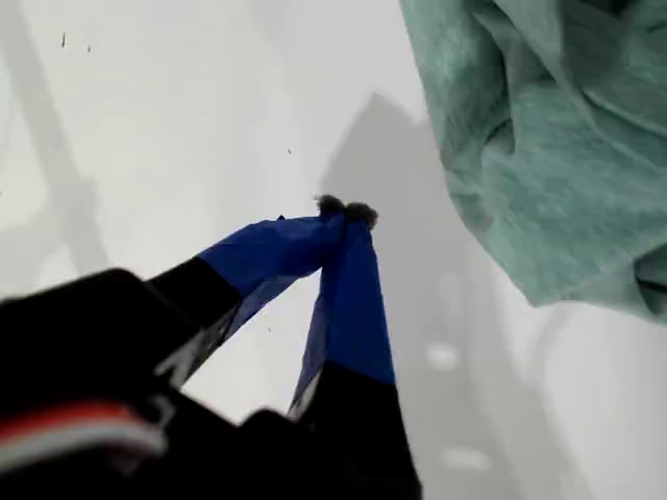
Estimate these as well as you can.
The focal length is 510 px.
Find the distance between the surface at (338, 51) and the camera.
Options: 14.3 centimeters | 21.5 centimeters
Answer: 21.5 centimeters
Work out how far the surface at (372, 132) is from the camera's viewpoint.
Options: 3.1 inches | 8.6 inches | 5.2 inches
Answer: 8.6 inches
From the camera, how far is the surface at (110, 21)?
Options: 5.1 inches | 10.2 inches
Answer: 10.2 inches
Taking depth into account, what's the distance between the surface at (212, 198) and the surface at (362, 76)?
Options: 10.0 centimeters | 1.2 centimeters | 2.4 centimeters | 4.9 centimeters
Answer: 10.0 centimeters
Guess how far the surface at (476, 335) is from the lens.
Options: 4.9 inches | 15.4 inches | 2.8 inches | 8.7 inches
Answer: 8.7 inches
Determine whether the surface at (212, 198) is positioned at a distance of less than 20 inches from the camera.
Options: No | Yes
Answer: Yes
